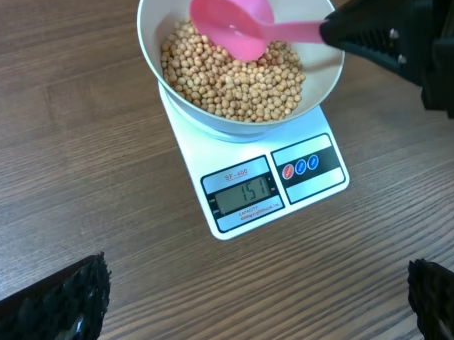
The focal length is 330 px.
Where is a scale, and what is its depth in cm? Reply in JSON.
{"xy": [264, 174], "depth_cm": 31.7}
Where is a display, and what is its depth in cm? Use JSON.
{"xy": [249, 191], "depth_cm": 31.0}
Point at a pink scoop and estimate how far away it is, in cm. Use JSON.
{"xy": [231, 11], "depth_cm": 25.4}
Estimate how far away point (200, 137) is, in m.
0.308
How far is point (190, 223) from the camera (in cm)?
30.8
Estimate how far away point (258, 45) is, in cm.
27.8
